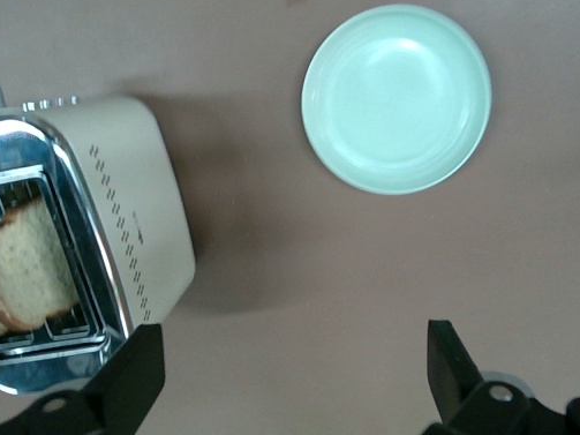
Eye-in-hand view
| the bread at 27,268 L/R | Left. |
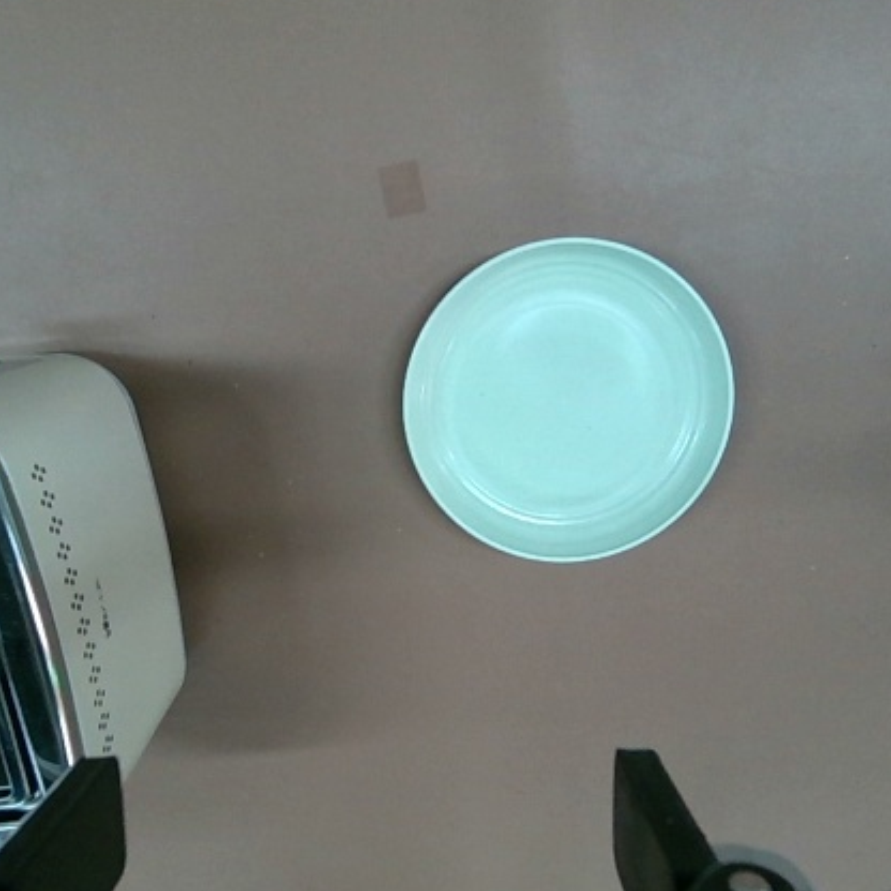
| the toaster at 88,555 L/R | Left. |
